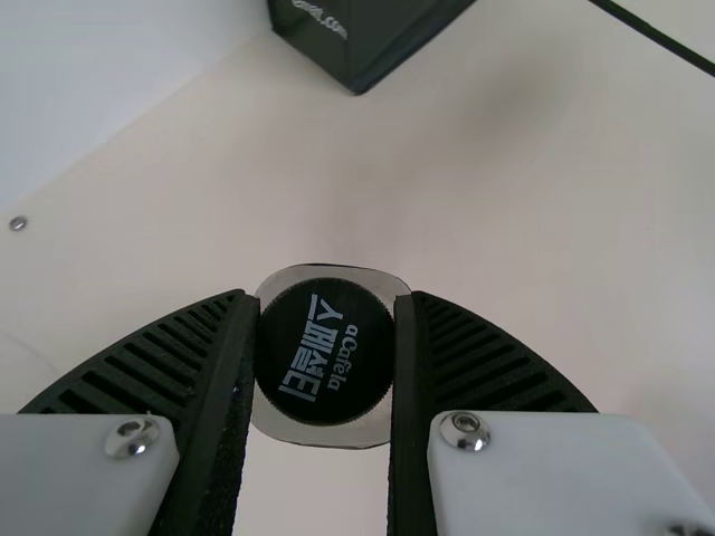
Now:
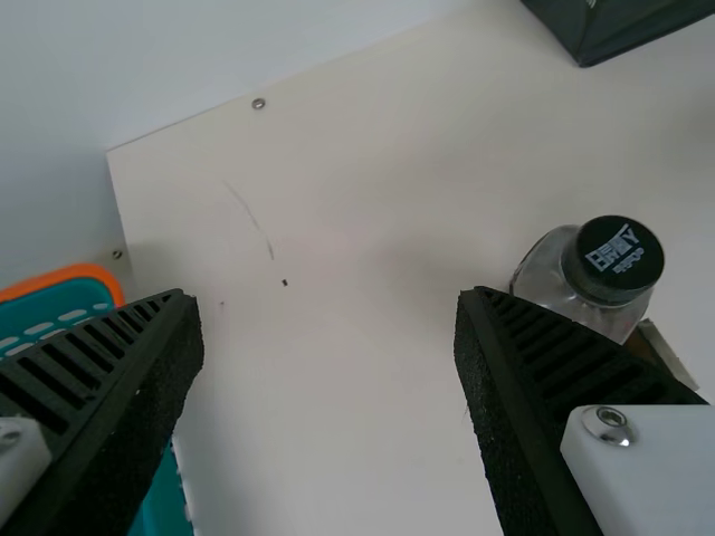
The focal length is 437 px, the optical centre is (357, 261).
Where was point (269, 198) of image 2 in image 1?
[64, 335]
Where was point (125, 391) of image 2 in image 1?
on the gripper
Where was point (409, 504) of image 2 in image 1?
out of view
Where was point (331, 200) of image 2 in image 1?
[137, 315]
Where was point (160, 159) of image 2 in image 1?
out of view
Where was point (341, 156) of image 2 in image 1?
[135, 261]
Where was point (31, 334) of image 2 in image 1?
out of view
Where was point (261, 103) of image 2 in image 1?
[22, 222]
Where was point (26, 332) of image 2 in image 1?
out of view
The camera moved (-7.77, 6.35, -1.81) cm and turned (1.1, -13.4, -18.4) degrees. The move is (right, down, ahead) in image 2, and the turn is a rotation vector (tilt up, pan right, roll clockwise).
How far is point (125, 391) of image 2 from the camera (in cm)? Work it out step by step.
Match in image 1: it moves with the camera, so can't triangulate
Estimated depth ≈ 8.1 cm
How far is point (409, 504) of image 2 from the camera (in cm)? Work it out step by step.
Match in image 1: out of view, so can't triangulate
Estimated depth ≈ 31.2 cm
